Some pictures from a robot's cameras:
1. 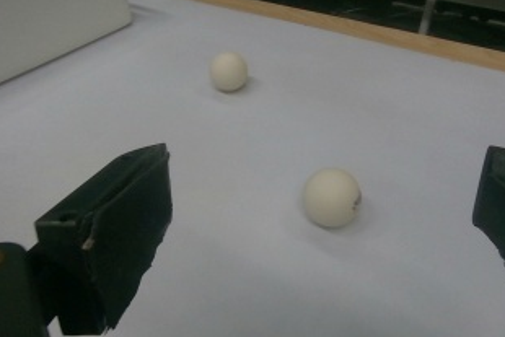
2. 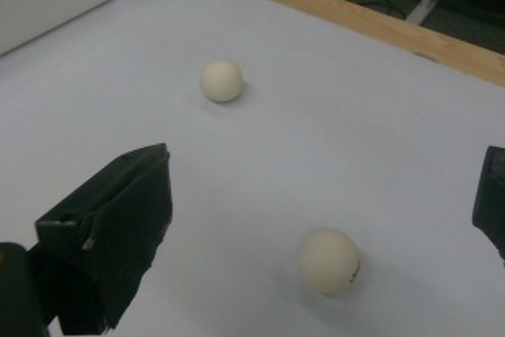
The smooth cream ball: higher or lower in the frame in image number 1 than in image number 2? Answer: Higher
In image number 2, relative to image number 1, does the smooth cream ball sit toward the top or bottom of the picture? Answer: Bottom
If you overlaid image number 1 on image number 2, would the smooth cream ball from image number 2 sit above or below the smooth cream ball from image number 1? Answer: Below
